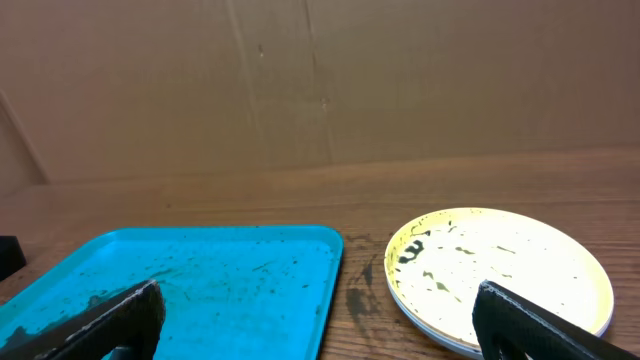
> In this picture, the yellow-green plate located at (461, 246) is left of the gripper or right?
The yellow-green plate located at (461, 246)? right.
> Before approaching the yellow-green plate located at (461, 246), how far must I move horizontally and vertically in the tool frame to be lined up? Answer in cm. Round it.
Move 16 cm right and 14 cm down.
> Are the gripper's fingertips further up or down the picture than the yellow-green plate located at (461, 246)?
The gripper's fingertips are further down in the picture.
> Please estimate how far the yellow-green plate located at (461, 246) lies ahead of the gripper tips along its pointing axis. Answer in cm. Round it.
It's 22 cm.
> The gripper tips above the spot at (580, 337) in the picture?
Yes.
